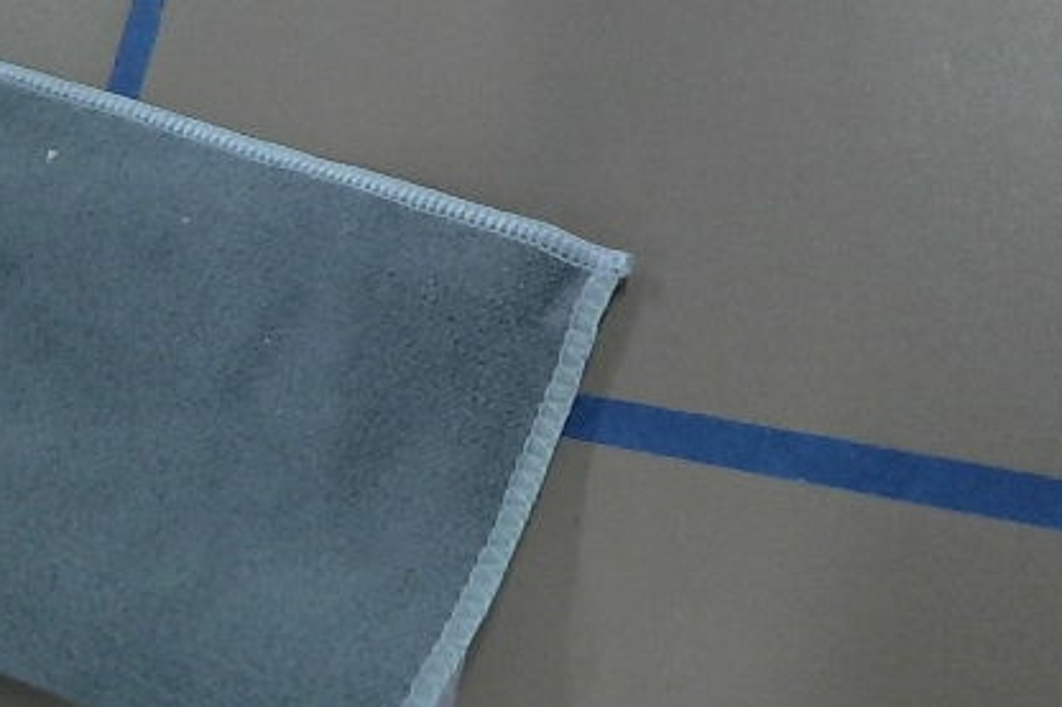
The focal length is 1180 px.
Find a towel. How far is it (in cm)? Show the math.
Position in the image: (210, 396)
Edge pixels: (55, 694), (241, 137)
Span in pixels = √((241 - 55)² + (694 - 137)²) = 587 px
Real span ≈ 13.2 cm
Distance from the camera = focal length · real span / span in pixels = 1180 · 13.2 / 587 = 26.5 cm
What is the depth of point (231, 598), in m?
0.255
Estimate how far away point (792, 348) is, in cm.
25.1
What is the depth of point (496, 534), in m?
0.252
